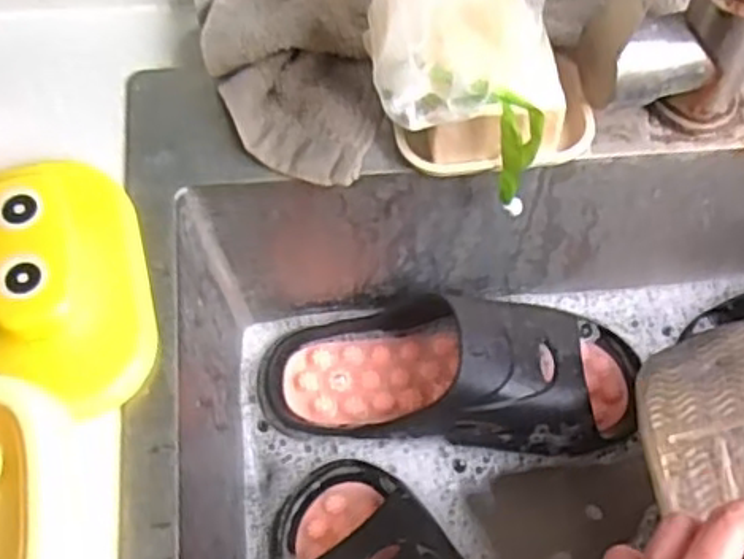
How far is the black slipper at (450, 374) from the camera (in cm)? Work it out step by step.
Edges: (262, 360), (635, 393)
Physical size across the line of sight ≈ 23.2 cm
Size in the image = √((635 - 262)² + (393 - 360)²) = 374 px
Focal length ≈ 880 px
Distance = focal length · physical size / size in the image = 880 · 23.2 / 374 = 54.6 cm
